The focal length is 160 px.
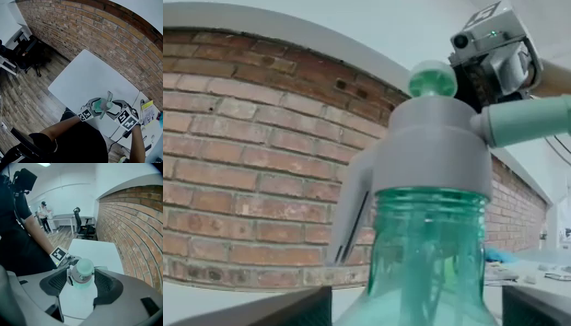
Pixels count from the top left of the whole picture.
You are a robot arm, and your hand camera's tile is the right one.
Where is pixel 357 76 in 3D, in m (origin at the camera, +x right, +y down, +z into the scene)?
(-0.045, -0.305, 0.604)

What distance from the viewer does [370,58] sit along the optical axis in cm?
50.8

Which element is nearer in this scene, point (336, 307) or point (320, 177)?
point (336, 307)

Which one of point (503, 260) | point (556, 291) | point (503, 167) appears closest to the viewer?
point (556, 291)

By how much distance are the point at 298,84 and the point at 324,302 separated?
57.4 centimetres

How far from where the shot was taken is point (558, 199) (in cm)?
153.0

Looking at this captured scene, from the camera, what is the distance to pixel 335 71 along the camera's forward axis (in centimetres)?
57.5

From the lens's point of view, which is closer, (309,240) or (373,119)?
(309,240)

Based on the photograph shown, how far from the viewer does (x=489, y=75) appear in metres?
0.087

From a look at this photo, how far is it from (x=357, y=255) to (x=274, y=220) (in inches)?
9.64

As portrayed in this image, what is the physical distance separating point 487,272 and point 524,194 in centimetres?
131.9

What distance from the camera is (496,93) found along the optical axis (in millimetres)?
92

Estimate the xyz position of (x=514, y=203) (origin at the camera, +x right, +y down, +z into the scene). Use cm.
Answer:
(119.5, 26.8, 97.4)

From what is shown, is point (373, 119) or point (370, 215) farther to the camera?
point (373, 119)

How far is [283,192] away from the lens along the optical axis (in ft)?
1.400

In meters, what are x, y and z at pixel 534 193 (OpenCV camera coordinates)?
(1.960, 0.237, 1.301)

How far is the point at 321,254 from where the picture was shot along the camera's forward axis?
412mm

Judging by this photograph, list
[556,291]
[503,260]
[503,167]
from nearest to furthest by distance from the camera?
[556,291]
[503,260]
[503,167]

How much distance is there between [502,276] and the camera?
349mm

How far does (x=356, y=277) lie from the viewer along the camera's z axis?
0.422 metres

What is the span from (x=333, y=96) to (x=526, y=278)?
3.090 feet

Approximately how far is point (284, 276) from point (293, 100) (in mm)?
473

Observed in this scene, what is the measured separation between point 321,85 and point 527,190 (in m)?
1.952
